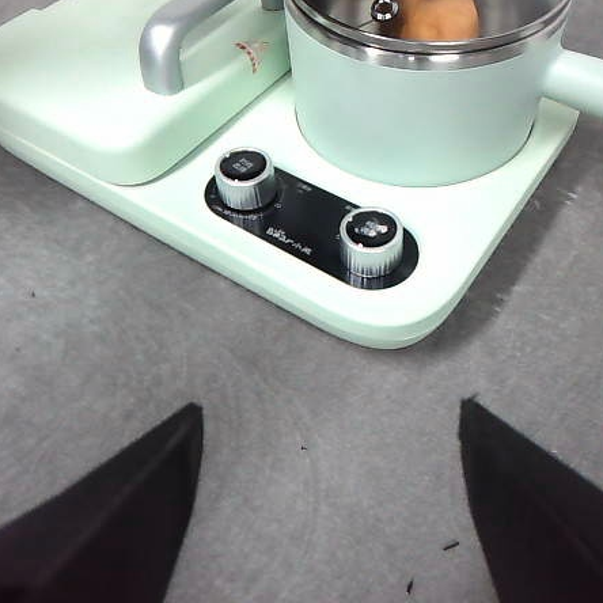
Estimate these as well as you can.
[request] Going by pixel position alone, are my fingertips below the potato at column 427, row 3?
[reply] Yes.
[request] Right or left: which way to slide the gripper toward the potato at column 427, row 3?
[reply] Measured against the claw, the potato at column 427, row 3 lies right.
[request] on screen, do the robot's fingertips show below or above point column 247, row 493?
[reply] The robot's fingertips appear above point column 247, row 493 in the 2D image.
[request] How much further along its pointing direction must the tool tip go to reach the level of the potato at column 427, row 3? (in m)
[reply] The forward offset of the potato at column 427, row 3 from the gripper's fingertips along the approach axis is 0.260 meters.
